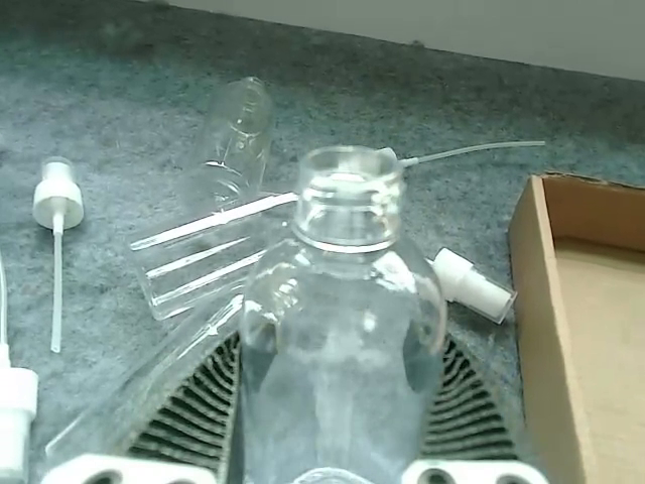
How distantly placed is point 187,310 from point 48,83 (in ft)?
0.79

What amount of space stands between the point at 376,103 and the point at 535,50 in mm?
169

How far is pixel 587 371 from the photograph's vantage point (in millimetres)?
214

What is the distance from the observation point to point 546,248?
0.686ft

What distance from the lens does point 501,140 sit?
335 mm

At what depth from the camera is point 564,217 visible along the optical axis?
0.26 m

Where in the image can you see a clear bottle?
(343, 334)

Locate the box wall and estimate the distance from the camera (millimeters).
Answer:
[539, 292], 205 millimeters

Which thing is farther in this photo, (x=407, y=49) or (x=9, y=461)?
(x=407, y=49)

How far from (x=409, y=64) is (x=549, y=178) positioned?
0.20 meters

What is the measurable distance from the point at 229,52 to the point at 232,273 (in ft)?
0.78

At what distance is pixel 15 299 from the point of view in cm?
21.8

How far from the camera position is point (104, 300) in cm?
22.1

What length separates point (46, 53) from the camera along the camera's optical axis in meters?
0.37

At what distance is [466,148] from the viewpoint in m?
0.32

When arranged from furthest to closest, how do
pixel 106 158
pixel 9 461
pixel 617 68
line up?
pixel 617 68, pixel 106 158, pixel 9 461

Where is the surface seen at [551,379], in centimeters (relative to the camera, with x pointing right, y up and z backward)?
(8.5, -5.3, -17.8)

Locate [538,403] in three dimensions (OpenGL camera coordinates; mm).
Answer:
(83, -66, -186)

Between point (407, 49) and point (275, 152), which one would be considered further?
point (407, 49)
